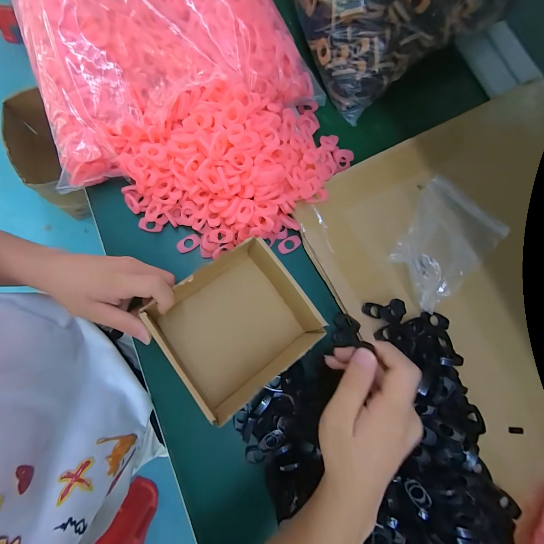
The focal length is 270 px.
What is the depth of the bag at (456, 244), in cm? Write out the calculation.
Edge pixels: (501, 221), (420, 309)
Actual size ≈ 15.3 cm
Apparent size = √((501 − 420)² + (309 − 221)²) = 120 px
Depth = focal length × actual size / apparent size = 270 × 15.3 / 120 = 34.4 cm
